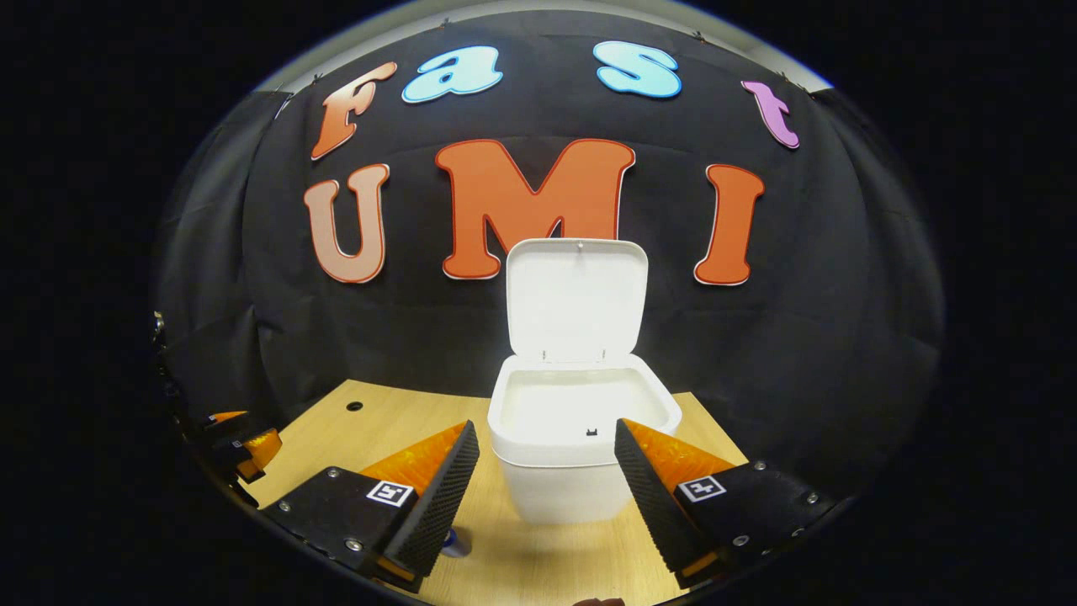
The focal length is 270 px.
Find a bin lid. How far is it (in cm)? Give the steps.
Pixel: (574, 276)
Edge pixels: (506, 300), (644, 300)
Apparent span = 644 - 506 = 138 px
True span: about 19.2 cm
Distance = focal length * true span / apparent span = 270 * 19.2 / 138 = 37.6 cm
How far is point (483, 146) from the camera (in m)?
0.41
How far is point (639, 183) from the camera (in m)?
0.43
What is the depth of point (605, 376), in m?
0.39
